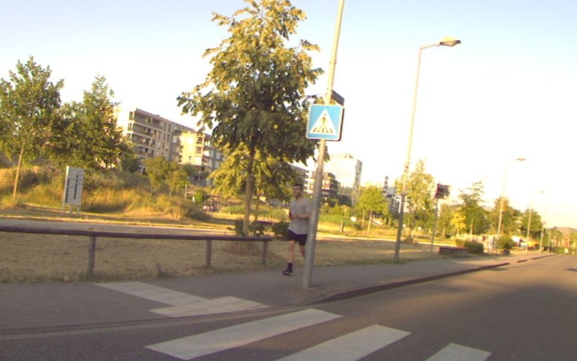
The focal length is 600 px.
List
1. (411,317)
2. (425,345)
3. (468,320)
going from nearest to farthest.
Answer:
(425,345) → (411,317) → (468,320)

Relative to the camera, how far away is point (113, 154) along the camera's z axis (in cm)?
3608

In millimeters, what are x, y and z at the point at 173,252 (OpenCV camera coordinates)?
(-2880, 1728, 14586)

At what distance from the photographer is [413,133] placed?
2109 cm

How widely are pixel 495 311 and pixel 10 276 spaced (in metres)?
9.62

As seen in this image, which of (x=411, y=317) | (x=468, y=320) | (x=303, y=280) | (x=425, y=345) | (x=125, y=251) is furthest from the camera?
(x=125, y=251)

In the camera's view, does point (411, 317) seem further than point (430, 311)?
No

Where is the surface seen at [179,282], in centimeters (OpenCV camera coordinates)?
(-182, 164, 972)

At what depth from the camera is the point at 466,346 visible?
8357mm

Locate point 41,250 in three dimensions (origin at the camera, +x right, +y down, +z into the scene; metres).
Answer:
(-5.27, 1.44, 12.11)

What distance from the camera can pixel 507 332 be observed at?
403 inches

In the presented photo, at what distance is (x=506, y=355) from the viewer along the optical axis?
818cm

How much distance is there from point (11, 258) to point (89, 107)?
2689 centimetres

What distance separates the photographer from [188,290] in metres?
9.18

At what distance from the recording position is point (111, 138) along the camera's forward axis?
35.8m

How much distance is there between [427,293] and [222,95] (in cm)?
672

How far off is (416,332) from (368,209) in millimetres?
58766

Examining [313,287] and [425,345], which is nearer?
[425,345]

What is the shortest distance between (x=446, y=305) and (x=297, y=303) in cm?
429

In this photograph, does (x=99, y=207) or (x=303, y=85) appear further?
(x=99, y=207)

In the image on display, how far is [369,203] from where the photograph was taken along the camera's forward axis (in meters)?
66.7

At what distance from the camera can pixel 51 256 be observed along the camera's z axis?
1118cm

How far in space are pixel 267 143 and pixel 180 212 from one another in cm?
2367
